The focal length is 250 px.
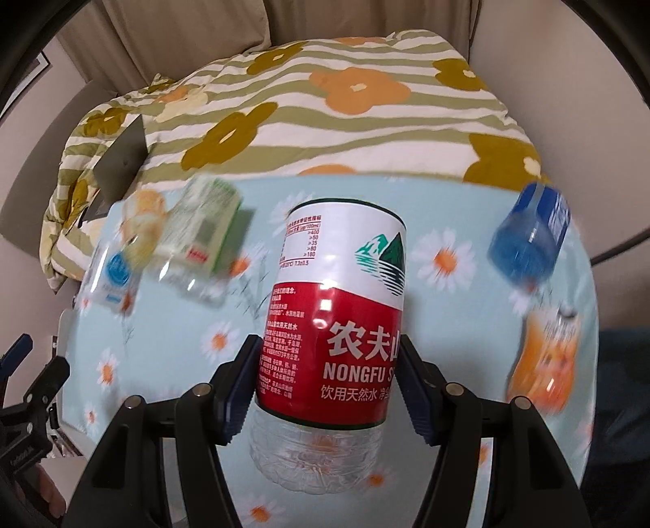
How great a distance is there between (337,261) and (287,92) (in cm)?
68.8

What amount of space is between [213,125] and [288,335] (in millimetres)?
809

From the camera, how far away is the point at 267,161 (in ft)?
1.578

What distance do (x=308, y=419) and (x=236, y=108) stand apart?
84.9cm

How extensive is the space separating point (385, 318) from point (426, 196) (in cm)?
18.3

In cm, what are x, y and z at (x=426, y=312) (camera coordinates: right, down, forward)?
(8.3, 3.0, 19.3)

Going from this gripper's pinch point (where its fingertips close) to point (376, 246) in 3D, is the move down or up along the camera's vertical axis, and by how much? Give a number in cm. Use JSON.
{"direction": "up", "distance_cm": 4.8}

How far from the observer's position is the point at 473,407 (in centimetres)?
6.2

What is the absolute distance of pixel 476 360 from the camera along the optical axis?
0.173 meters

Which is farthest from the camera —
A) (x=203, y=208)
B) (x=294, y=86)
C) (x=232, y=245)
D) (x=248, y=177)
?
(x=294, y=86)

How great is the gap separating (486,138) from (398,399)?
467 millimetres

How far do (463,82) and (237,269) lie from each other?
849 mm

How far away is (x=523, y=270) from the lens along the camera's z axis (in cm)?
16.8

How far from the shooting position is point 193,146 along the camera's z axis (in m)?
0.603

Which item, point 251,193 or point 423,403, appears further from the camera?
point 251,193

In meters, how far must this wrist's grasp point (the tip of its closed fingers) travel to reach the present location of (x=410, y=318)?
0.094

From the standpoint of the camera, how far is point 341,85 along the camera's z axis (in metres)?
0.568

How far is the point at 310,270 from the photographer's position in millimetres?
94

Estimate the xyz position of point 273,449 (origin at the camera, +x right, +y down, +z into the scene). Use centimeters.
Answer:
(-2.2, 7.2, 8.4)

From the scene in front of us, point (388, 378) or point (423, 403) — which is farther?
point (388, 378)

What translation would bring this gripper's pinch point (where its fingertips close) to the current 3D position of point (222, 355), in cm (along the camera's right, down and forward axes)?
(-9.5, 3.6, 7.5)

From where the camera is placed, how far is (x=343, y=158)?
408mm

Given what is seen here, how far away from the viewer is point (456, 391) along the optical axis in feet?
0.231

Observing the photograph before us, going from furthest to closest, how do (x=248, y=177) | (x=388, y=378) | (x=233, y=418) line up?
1. (x=248, y=177)
2. (x=388, y=378)
3. (x=233, y=418)

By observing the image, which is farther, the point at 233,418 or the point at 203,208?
the point at 203,208

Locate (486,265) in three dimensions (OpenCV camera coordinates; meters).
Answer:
(0.149, -0.010, 0.197)

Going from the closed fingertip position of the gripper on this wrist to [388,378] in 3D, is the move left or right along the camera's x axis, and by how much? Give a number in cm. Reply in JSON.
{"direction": "right", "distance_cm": 2.4}
